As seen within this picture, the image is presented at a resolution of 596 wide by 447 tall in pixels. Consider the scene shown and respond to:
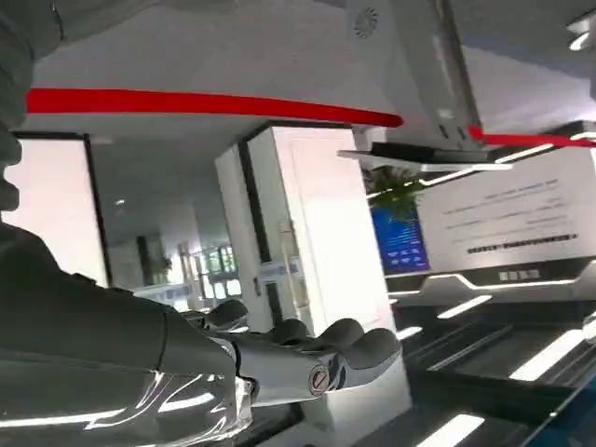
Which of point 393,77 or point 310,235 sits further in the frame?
point 310,235

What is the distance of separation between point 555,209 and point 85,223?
22.142ft

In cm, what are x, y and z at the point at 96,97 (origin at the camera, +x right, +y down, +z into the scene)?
(-38.4, -24.0, 75.8)

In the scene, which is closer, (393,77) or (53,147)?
(393,77)

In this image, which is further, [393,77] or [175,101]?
[393,77]

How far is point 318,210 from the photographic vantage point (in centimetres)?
339.0

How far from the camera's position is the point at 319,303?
3229 mm

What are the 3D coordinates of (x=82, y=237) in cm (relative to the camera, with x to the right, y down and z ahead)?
(-144.8, 9.1, 266.9)

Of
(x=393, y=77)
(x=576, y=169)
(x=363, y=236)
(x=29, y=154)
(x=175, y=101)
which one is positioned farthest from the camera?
(x=576, y=169)

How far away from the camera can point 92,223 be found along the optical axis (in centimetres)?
272.4

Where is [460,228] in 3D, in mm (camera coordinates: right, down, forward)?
(3071, 99, 7667)

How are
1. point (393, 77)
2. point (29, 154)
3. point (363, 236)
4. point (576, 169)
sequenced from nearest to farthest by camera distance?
point (393, 77), point (29, 154), point (363, 236), point (576, 169)

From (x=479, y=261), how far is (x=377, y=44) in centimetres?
709.0

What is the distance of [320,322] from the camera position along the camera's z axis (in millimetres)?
3193

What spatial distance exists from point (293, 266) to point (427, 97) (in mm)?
2221

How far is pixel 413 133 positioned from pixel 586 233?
21.402 feet

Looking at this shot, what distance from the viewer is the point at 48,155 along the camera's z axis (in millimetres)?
2633

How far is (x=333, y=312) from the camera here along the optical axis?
3.293 meters

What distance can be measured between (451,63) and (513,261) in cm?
633.5

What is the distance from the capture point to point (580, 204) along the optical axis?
6.253 m

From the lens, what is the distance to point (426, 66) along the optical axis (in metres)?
1.215

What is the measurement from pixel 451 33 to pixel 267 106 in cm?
111.2

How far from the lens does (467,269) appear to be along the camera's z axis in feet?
25.216
